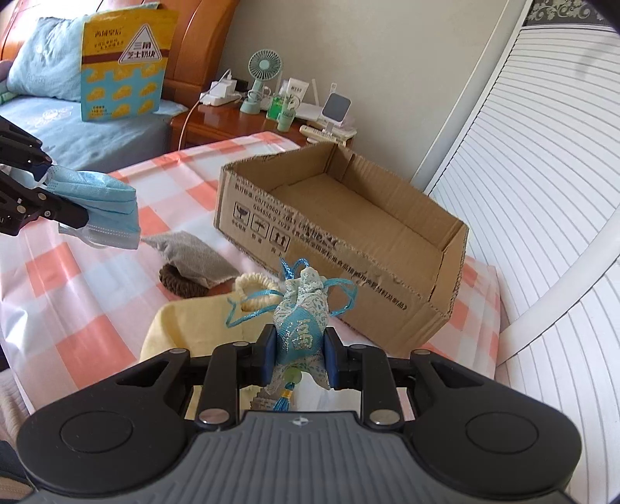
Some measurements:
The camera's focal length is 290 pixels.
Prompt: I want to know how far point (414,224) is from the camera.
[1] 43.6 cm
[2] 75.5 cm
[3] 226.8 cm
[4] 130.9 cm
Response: [1] 43.6 cm

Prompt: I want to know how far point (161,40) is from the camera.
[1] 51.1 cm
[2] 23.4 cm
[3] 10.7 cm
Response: [1] 51.1 cm

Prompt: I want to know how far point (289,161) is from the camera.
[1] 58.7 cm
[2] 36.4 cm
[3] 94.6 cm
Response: [2] 36.4 cm

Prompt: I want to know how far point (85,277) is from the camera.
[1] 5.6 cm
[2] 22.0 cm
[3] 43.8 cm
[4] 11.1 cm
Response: [2] 22.0 cm

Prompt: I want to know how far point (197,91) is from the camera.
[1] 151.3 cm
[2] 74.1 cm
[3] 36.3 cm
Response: [2] 74.1 cm

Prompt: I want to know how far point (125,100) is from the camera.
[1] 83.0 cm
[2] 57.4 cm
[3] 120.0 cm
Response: [2] 57.4 cm

